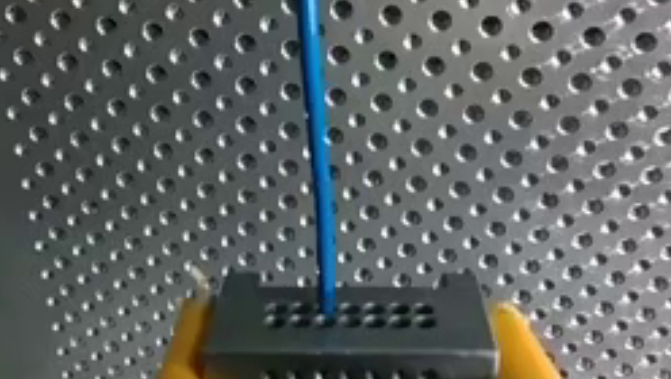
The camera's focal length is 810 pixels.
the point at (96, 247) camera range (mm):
427
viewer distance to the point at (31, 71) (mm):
370
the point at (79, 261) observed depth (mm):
434
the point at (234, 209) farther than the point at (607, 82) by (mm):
68
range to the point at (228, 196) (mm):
395
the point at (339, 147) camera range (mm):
370
